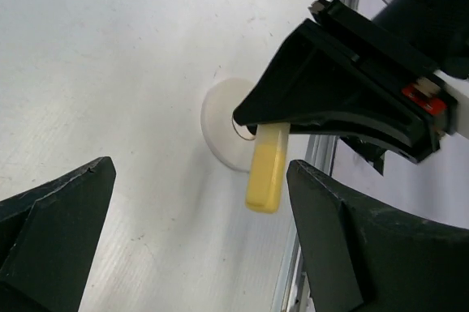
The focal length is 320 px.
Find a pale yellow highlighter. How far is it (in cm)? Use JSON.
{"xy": [268, 165], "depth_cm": 21.3}
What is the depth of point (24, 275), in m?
0.081
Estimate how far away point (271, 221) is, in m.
0.350
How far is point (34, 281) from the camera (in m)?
0.086
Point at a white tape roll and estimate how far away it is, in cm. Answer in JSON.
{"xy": [230, 147], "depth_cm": 34.1}
